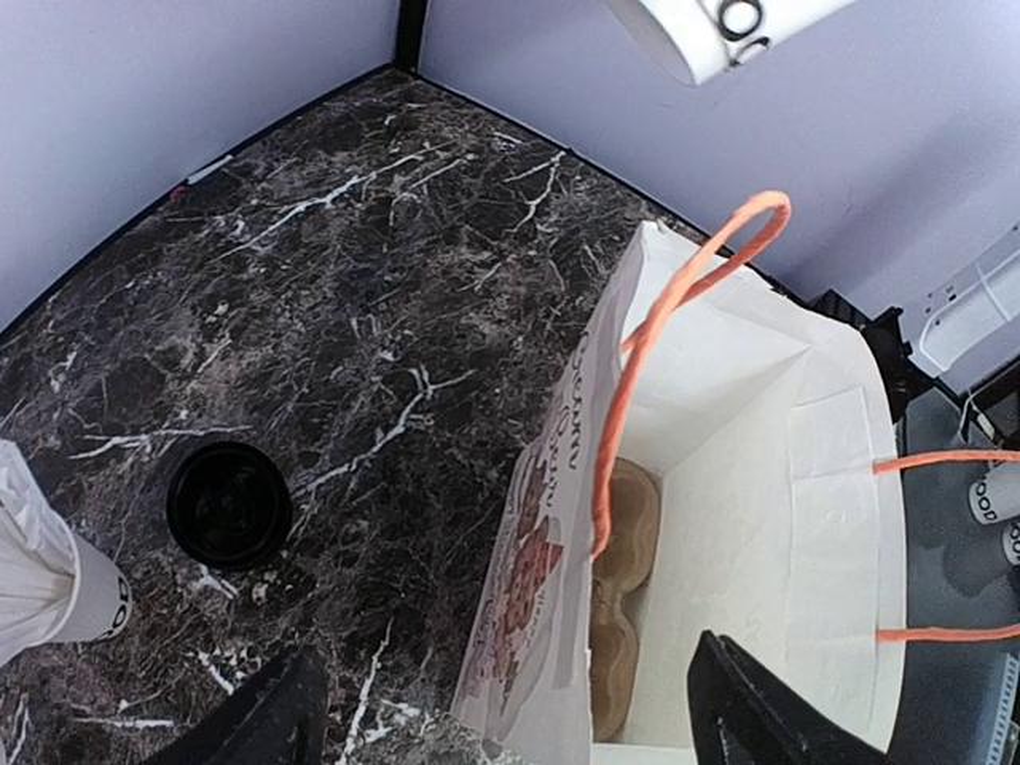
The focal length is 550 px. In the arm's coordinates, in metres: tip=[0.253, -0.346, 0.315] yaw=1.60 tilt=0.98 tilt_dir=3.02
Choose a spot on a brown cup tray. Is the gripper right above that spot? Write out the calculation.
Brown cup tray: at (614, 576)
Spot straight below the gripper: (416, 681)
Offset right in the image ≈ 0.137 m
Offset up in the image ≈ 0.074 m
Image right, in the arm's axes = (cos(yaw), sin(yaw)) = (cos(1.60), sin(1.60)) = (-0.029, 1.000)
Image up, in the arm's axes = (-sin(yaw), cos(yaw)) = (-1.000, -0.029)
Move = offset right × image right + offset up × image up = 0.137 × (-0.029, 1.000) + 0.074 × (-1.000, -0.029) = (-0.078, 0.135) m
Goal = tip + move = (0.253, -0.346) + (-0.078, 0.135) = (0.175, -0.211) m
Length of the move = √((-0.078)² + 0.135²) = 0.156 m
Lined up (within 0.02 m)? 0.156 ≥ 0.02, so no
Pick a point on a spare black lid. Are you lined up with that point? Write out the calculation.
Spare black lid: at (228, 502)
Spot straight below the gripper: (416, 681)
Offset right in the image ≈ -0.142 m
Offset up in the image ≈ 0.112 m
Image right, in the arm's axes = (cos(yaw), sin(yaw)) = (cos(1.60), sin(1.60)) = (-0.029, 1.000)
Image up, in the arm's axes = (-sin(yaw), cos(yaw)) = (-1.000, -0.029)
Move = offset right × image right + offset up × image up = -0.142 × (-0.029, 1.000) + 0.112 × (-1.000, -0.029) = (-0.108, -0.145) m
Goal = tip + move = (0.253, -0.346) + (-0.108, -0.145) = (0.145, -0.491) m
Length of the move = √((-0.108)² + (-0.145)²) = 0.181 m
Lined up (within 0.02 m)? 0.181 ≥ 0.02, so no
